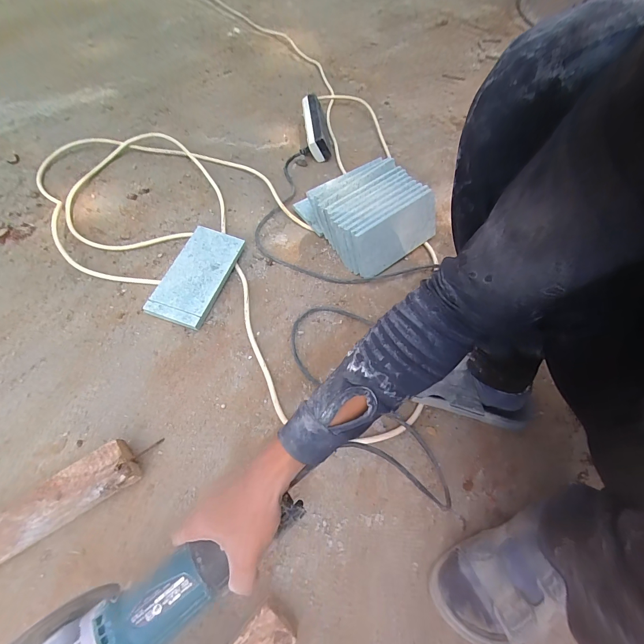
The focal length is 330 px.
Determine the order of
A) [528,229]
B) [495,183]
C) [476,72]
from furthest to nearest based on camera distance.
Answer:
[476,72] > [495,183] > [528,229]

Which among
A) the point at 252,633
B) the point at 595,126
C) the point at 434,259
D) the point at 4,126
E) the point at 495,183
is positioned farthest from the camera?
the point at 4,126

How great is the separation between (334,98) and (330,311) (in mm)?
746

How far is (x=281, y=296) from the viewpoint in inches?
24.87

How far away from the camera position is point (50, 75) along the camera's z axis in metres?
0.970

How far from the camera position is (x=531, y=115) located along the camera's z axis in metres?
0.224

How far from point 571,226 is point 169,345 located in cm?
56.4

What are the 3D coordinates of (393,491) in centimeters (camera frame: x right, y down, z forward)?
(10.3, 24.4, 47.6)

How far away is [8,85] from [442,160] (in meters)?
1.194

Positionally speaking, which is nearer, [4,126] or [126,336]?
[126,336]

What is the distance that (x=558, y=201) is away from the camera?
193mm

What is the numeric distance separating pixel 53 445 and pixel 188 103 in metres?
0.908

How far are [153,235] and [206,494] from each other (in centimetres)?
57.3

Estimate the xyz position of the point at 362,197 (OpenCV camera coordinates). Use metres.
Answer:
(0.080, -0.244, 0.648)

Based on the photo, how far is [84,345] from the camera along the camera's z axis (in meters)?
0.562

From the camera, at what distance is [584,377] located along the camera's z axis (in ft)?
1.168

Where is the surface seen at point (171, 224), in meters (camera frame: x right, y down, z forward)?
(-0.322, -0.208, 0.705)

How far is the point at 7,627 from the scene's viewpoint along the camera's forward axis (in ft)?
1.272

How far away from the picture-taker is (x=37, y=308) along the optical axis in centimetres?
59.1

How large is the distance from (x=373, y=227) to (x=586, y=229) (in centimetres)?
43.7

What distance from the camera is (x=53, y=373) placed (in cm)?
53.6

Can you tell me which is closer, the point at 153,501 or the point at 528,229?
the point at 528,229

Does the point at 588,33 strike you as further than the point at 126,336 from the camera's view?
No
